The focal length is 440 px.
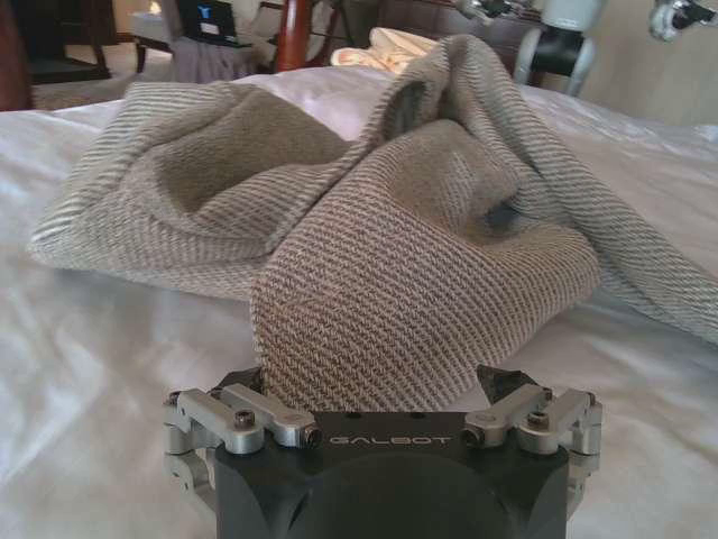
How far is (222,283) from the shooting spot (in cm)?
28.3

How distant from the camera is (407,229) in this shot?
0.787 ft

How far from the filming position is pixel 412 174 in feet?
0.914

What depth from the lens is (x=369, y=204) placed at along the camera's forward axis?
0.797 feet

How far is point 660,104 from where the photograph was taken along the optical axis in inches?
116.31

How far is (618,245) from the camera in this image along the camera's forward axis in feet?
1.000

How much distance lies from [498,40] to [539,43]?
4.246ft

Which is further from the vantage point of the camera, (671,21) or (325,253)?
(671,21)

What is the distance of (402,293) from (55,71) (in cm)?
360.1

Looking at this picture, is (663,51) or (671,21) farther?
(663,51)

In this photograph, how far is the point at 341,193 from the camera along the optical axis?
9.81 inches

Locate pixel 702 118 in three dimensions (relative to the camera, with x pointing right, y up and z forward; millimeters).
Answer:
(2291, 1014, 2850)

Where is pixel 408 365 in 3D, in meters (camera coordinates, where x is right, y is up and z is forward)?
(0.028, -0.047, 0.222)

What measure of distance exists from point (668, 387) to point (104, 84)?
3.670 meters

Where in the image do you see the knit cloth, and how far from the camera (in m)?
(381, 258), 0.234 m

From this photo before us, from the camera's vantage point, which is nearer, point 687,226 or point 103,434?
point 103,434

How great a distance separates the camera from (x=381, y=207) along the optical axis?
0.243 m

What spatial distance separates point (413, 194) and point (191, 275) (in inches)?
5.90
